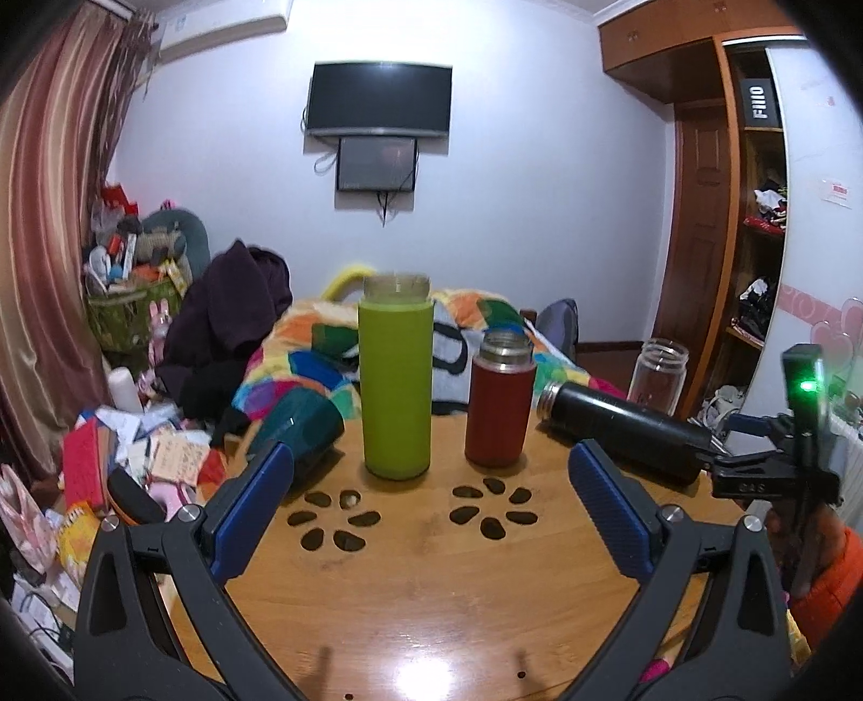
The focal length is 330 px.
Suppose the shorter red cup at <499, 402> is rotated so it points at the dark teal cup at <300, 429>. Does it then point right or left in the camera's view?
left
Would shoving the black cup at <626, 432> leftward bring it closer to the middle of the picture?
yes
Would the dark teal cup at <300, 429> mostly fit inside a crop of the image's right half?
no
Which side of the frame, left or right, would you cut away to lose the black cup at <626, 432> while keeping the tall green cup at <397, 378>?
right
